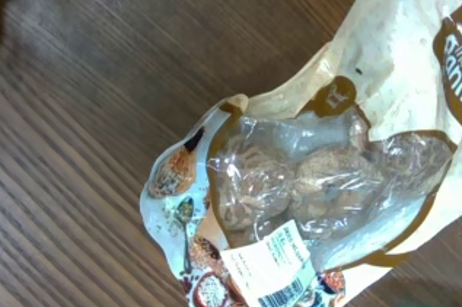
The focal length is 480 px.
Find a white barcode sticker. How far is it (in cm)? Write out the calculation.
Location: (268, 266)
Endpoints: (240, 288), (309, 255)
Apparent size = √((309 - 240)² + (288 - 255)²) = 76 px
True size ≈ 3.7 cm
Depth = focal length × true size / apparent size = 480 × 3.7 / 76 = 23.4 cm
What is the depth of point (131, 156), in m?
0.23
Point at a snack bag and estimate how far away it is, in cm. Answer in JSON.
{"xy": [327, 169], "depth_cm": 21.7}
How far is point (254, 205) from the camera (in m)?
0.21
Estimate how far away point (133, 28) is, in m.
0.23
